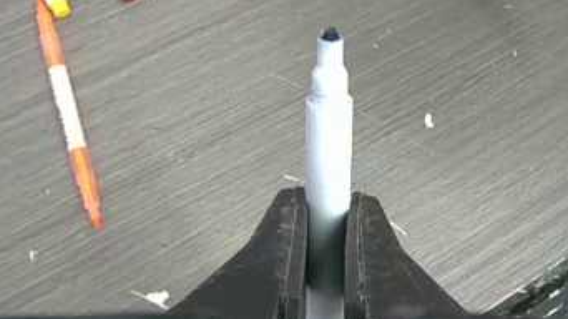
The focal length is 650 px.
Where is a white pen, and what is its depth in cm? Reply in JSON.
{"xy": [328, 105], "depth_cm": 12.0}
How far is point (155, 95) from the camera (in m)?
0.374
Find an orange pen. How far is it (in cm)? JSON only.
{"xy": [48, 34], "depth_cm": 36.5}
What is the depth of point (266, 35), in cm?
39.7
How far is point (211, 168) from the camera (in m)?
0.370
